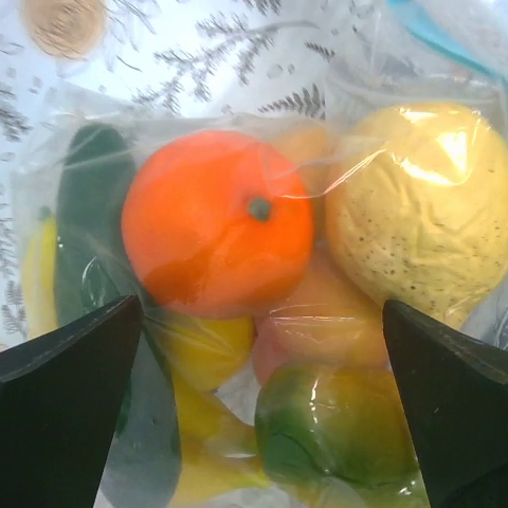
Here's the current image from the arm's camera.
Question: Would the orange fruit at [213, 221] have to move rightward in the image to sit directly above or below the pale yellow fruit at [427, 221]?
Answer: yes

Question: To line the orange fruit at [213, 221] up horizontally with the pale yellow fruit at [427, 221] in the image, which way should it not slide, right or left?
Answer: left

